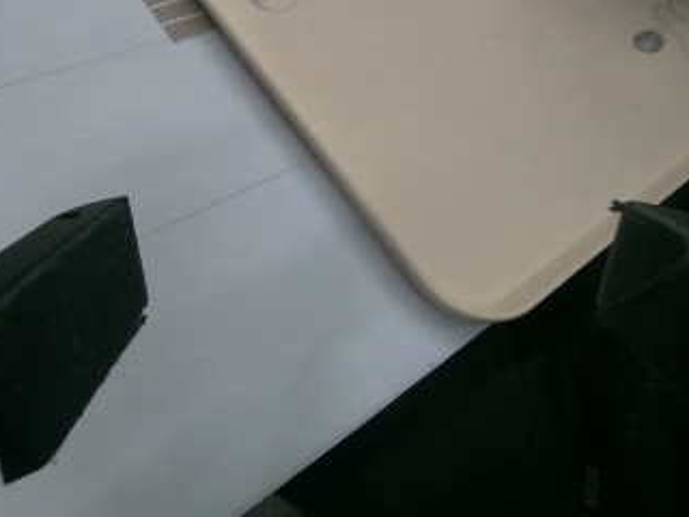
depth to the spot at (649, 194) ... 252mm
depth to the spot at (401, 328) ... 192mm
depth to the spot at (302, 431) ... 166mm
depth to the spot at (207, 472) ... 153mm
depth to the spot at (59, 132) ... 192mm
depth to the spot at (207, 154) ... 205mm
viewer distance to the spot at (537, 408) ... 251mm
